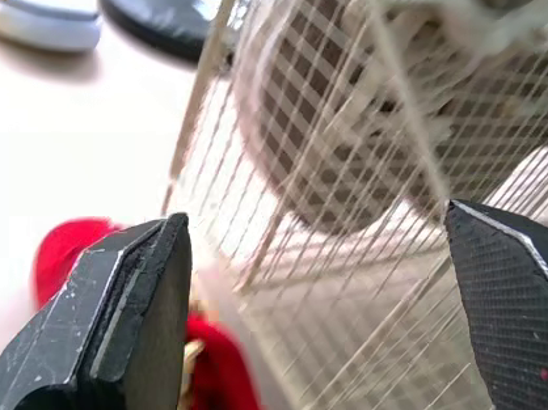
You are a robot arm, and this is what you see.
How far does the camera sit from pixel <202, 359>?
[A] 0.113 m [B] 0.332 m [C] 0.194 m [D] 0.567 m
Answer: [C]
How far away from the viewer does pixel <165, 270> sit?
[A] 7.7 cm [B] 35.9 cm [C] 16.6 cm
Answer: [A]
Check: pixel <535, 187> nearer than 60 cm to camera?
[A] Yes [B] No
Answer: [A]
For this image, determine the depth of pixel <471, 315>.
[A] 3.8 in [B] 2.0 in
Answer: [A]
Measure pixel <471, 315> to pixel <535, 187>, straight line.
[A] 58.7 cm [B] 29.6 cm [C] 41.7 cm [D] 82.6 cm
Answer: [B]
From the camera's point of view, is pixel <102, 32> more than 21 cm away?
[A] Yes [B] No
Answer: [A]
